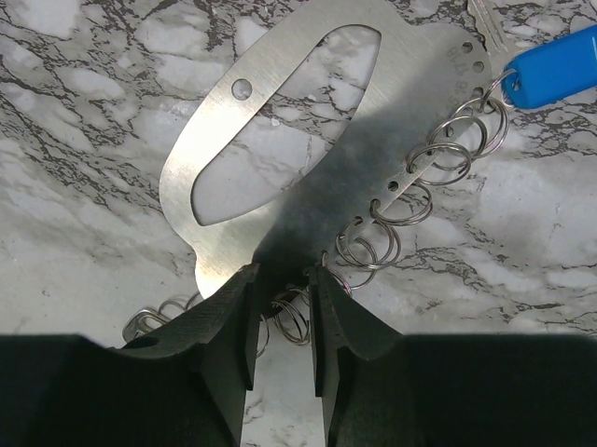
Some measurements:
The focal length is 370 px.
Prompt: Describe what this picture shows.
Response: Two black gripper fingers are over a flat metal key holder with a handle cutout and a row of rings, one carrying a blue tag, on a marbled white and grey surface.

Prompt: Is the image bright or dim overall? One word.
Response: Dim

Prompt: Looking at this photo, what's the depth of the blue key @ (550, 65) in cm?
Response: About 14.0 centimeters.

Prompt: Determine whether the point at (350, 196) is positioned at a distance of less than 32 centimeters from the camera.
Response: Yes.

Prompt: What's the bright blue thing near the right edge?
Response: It's a blue plastic key tag attached to a metal ring.

